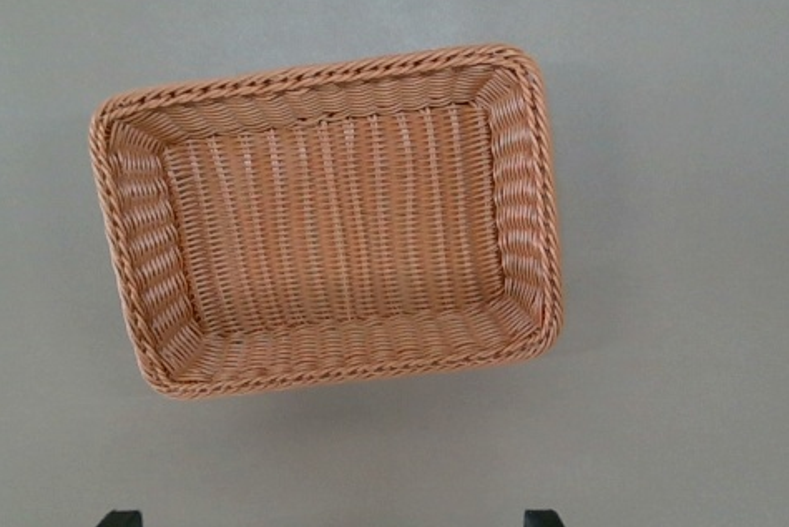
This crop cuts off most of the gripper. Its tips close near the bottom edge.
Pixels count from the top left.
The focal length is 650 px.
**Question:** How far across, left or right, is the brown basket @ (328, 223) from the jaws?
**Answer:** 31 mm to the left, approximately.

**Question:** Is moving up or moving down in the wrist cam view what aims the gripper at the brown basket @ (328, 223)?
**Answer:** Go up.

**Question:** What's the depth to the brown basket @ (328, 223)?
**Answer:** Depth: 549 mm.

